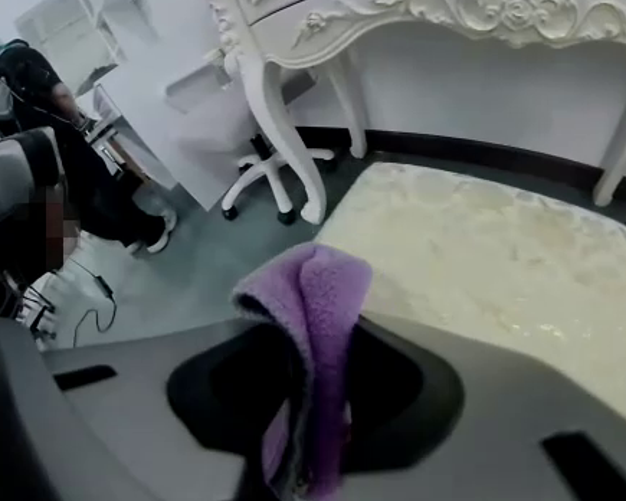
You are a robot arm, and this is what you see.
depth from camera for point 130,241
105.1 cm
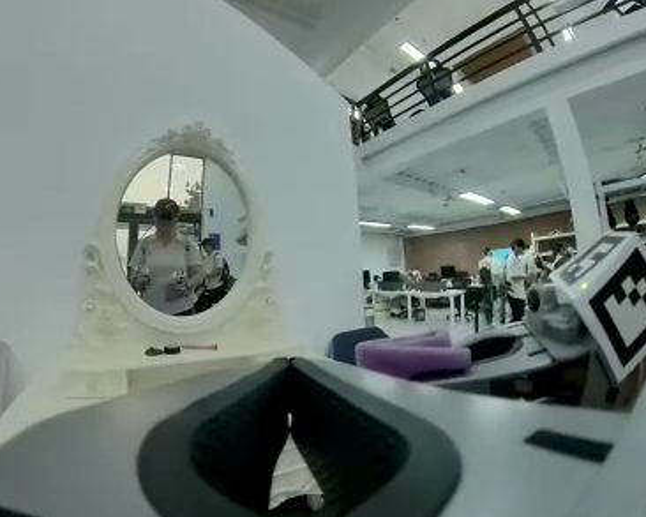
depth from camera for point 339,157
128.6 cm
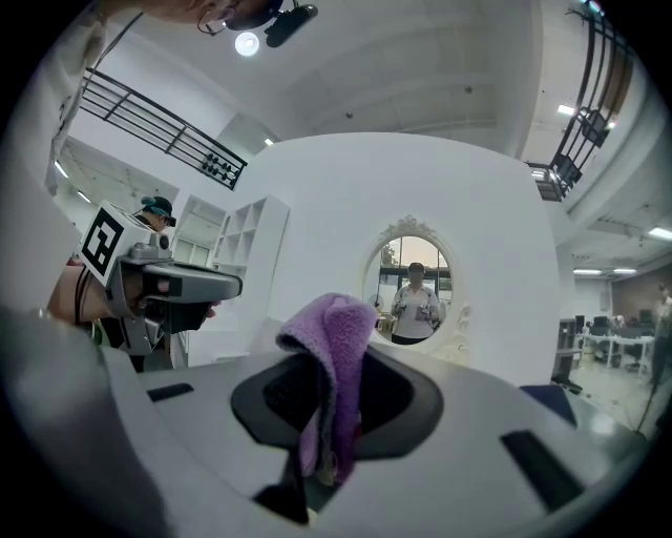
depth from camera for point 227,296
14.3 cm
